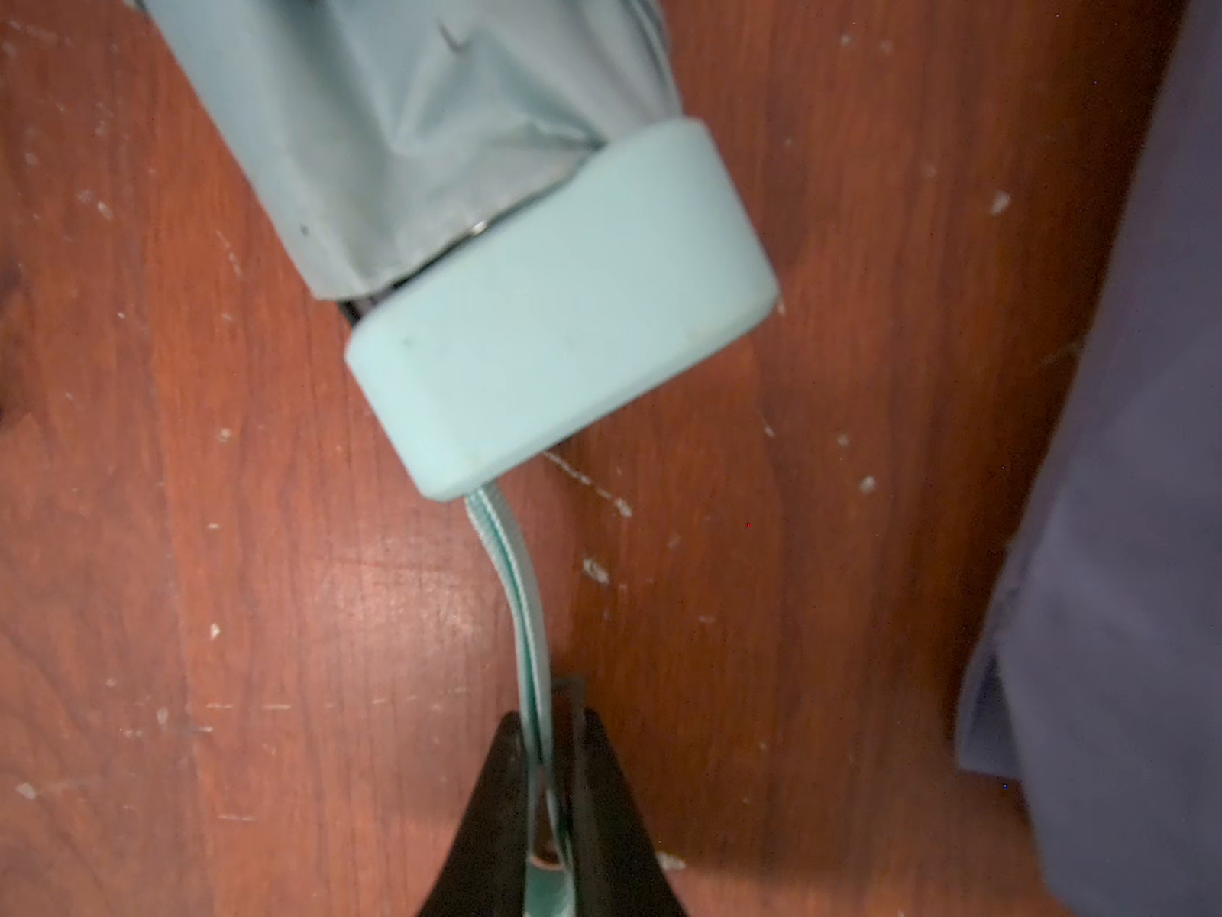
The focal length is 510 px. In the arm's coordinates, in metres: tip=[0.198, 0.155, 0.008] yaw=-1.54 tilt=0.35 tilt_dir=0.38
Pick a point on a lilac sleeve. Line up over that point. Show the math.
Lilac sleeve: at (1154, 475)
Where the gripper would land: (563, 746)
Error right in the picture ≈ 0.071 m
Error up in the picture ≈ 0.053 m
Picture right, in the arm's axes = (cos(yaw), sin(yaw)) = (cos(-1.54), sin(-1.54)) = (0.031, -1.000)
Picture up, in the arm's axes = (-sin(yaw), cos(yaw)) = (1.000, 0.031)
Move = error right * picture right + error up * picture up = 0.071 * (0.031, -1.000) + 0.053 * (1.000, 0.031) = (0.055, -0.069) m
Goal = tip + move = (0.198, 0.155) + (0.055, -0.069) = (0.253, 0.086) m
Distance to move = sqrt(0.055^2 + (-0.069)^2) = 0.088 m
Lined up before moving (within 0.02 m)? 0.088 >= 0.02, so no
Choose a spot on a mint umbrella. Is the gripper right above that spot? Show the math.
Mint umbrella: at (543, 334)
Where the gripper would land: (563, 746)
Error right in the picture ≈ 0.000 m
Error up in the picture ≈ 0.067 m
Picture right, in the arm's axes = (cos(yaw), sin(yaw)) = (cos(-1.54), sin(-1.54)) = (0.031, -1.000)
Picture up, in the arm's axes = (-sin(yaw), cos(yaw)) = (1.000, 0.031)
Move = error right * picture right + error up * picture up = 0.000 * (0.031, -1.000) + 0.067 * (1.000, 0.031) = (0.067, 0.002) m
Goal = tip + move = (0.198, 0.155) + (0.067, 0.002) = (0.265, 0.157) m
Distance to move = sqrt(0.067^2 + 0.002^2) = 0.067 m
Lined up (within 0.02 m)? 0.067 >= 0.02, so no
